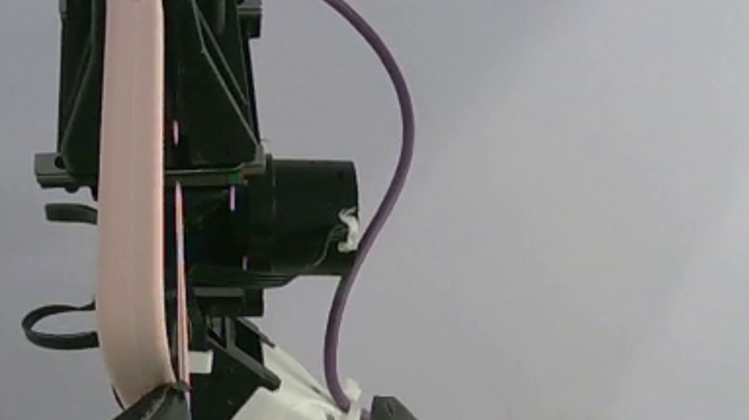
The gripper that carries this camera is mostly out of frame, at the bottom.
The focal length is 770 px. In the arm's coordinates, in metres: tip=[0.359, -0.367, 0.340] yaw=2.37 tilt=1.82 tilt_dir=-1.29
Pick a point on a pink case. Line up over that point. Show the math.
Pink case: pixel (139, 135)
Going straight down, the gripper lands: left of the picture
Offset right in the picture ~ -0.062 m (measured in the arm's xy plane; from this camera angle, the point appears right of the landing spot)
Offset up in the picture ~ 0.000 m
Picture right, in the arm's axes = (cos(yaw), sin(yaw)) = (cos(2.37), sin(2.37)) = (-0.717, 0.697)
Picture up, in the arm's axes = (-sin(yaw), cos(yaw)) = (-0.697, -0.717)
Move = offset right * picture right + offset up * picture up = -0.062 * (-0.717, 0.697) + 0.000 * (-0.697, -0.717) = (0.044, -0.043) m
Goal = tip + move = (0.359, -0.367) + (0.044, -0.043) = (0.403, -0.410) m
Length of the move = sqrt(0.044**2 + (-0.043)**2) = 0.062 m
Lined up before the move (within 0.02 m)? 0.062 >= 0.02, so no
